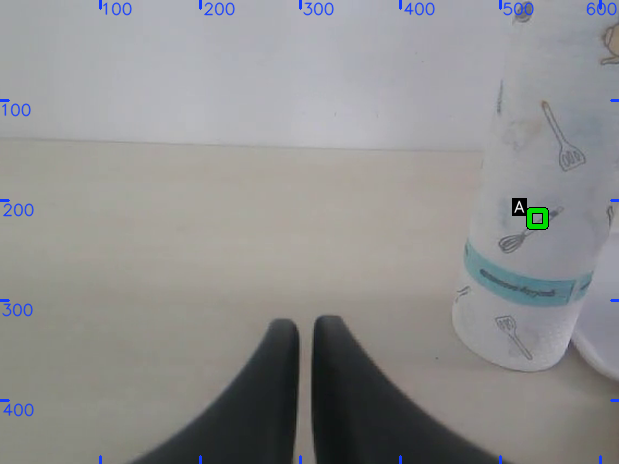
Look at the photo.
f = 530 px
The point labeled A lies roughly 237 millimeters from the fingertips.
